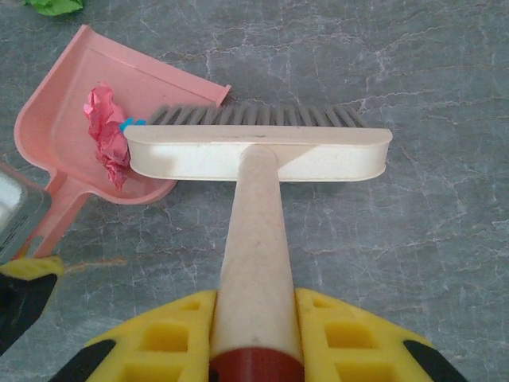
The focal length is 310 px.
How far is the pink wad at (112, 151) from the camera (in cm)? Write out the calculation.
Real size ~ 8.4 cm
Edge pixels: (98, 86), (121, 188)
Size in pixels = sqrt((121 - 98)**2 + (188 - 86)**2) = 105 px
Distance from the camera = focal length * real size / size in pixels = 310 * 8.4 / 105 = 24.8 cm
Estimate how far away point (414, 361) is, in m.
0.061
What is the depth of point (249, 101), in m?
0.264
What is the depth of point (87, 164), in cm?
26.3
